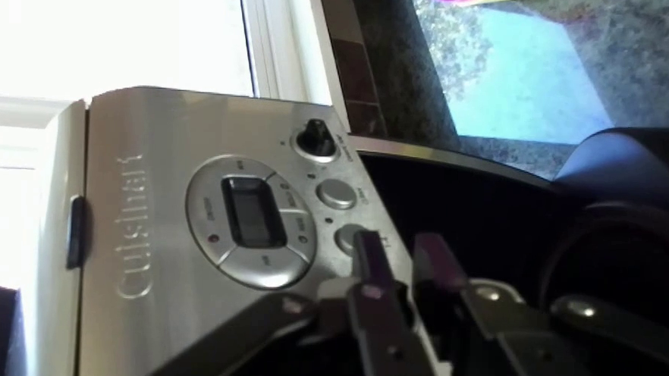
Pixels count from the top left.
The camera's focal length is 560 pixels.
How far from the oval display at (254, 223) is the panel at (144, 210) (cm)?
3.4
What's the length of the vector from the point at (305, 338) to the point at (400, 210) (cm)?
20.1
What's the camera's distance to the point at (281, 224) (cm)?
17.6
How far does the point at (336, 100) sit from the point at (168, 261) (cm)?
52.0
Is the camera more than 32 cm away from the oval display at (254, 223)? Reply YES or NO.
NO
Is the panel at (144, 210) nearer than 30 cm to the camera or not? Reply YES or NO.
YES
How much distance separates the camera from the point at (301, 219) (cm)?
18.1
